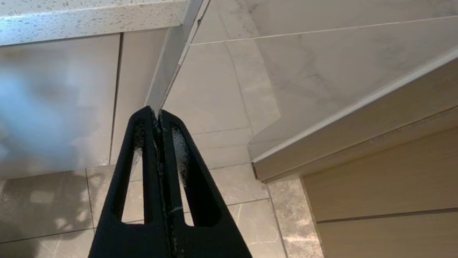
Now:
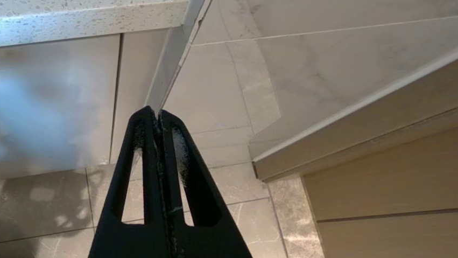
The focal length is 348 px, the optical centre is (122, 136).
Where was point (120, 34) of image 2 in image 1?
[120, 34]
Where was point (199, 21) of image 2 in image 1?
[198, 21]
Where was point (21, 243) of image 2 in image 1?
[21, 244]
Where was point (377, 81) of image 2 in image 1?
[374, 81]
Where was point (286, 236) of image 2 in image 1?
[286, 236]
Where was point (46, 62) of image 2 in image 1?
[46, 62]
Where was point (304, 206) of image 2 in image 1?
[304, 207]
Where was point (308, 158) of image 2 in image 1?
[307, 159]
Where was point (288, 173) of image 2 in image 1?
[287, 174]
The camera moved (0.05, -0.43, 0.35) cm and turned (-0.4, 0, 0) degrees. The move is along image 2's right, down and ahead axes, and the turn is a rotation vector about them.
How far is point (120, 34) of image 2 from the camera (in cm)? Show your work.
Match in image 1: (120, 34)
Lens distortion: small
Without the rotation = (120, 34) rotated by (0.4, 0, 0) degrees = (120, 31)
Parallax in y = 31 − 34 = -3 px, too small to triangulate
Depth by eye ≈ 37.2 cm
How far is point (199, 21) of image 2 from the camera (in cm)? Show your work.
Match in image 1: (198, 21)
Lens distortion: small
Without the rotation = (198, 21) rotated by (0.4, 0, 0) degrees = (198, 18)
Parallax in y = 18 − 21 = -3 px, too small to triangulate
Depth by eye ≈ 30.4 cm
